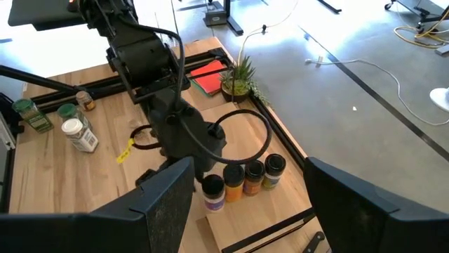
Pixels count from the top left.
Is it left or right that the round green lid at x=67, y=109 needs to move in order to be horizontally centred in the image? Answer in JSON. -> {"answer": "right"}
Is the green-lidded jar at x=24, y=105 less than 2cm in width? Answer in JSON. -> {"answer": false}
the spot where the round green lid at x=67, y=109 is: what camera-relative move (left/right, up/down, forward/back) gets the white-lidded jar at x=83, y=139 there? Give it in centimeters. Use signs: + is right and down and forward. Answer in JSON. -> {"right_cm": -5, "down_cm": -8, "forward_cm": 1}
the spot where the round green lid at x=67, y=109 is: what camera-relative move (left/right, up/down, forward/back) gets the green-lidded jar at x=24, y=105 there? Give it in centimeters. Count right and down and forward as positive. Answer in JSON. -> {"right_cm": 13, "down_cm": 1, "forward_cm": -1}
